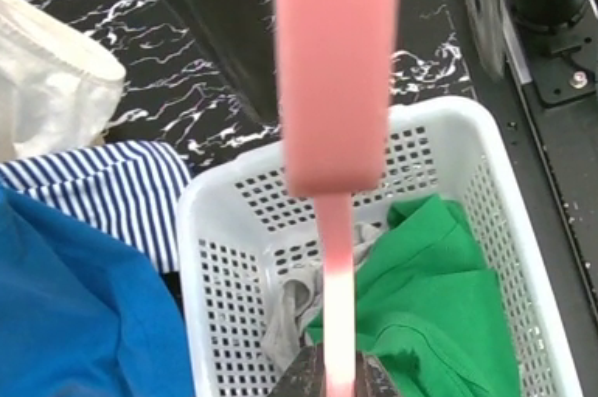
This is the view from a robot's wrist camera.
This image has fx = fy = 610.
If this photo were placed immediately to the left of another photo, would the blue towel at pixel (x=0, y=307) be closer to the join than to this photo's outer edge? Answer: No.
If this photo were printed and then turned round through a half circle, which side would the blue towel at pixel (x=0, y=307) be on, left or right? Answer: Right.
